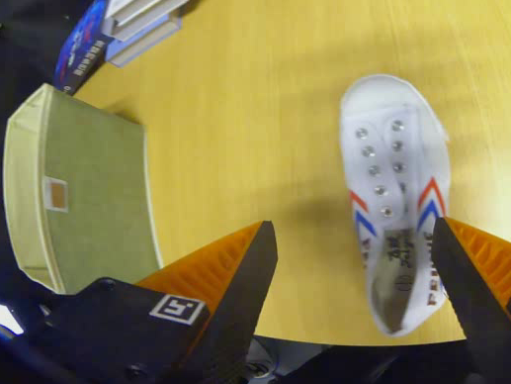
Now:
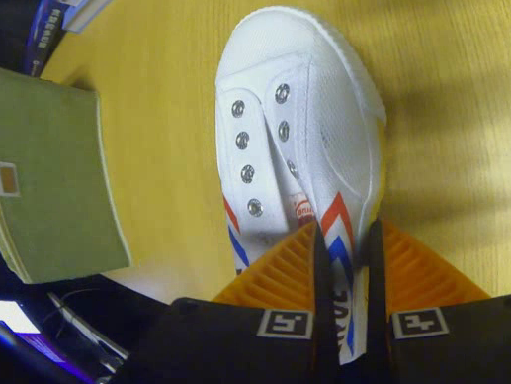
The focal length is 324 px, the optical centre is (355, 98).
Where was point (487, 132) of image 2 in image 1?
[494, 168]
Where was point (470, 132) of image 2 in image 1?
[482, 168]
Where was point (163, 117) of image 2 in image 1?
[220, 152]
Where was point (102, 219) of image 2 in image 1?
[142, 239]
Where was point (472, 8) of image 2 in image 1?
[484, 77]
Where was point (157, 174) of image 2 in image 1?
[209, 201]
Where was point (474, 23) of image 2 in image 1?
[485, 88]
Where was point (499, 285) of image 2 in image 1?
hidden
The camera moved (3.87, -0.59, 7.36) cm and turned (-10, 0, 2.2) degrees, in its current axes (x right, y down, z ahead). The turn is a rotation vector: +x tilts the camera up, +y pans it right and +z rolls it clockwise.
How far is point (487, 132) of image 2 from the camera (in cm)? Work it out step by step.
Same point in image 1: (494, 168)
Lens distortion: too large to triangulate
Depth by eye: about 18.7 cm
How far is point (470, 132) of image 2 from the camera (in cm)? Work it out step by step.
Same point in image 1: (482, 168)
Lens distortion: too large to triangulate
Depth by eye: about 19.1 cm
